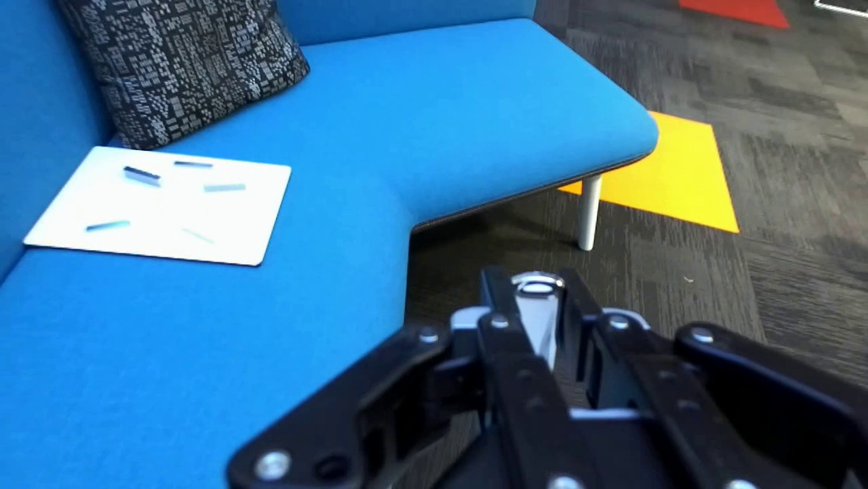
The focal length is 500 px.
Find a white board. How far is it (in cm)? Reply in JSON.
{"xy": [177, 204], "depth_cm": 69.3}
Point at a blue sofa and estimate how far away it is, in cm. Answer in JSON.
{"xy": [325, 306], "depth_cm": 63.9}
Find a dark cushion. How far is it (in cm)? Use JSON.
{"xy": [184, 62], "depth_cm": 75.5}
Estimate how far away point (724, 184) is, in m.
1.607
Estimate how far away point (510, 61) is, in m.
1.089
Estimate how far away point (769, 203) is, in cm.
156.9
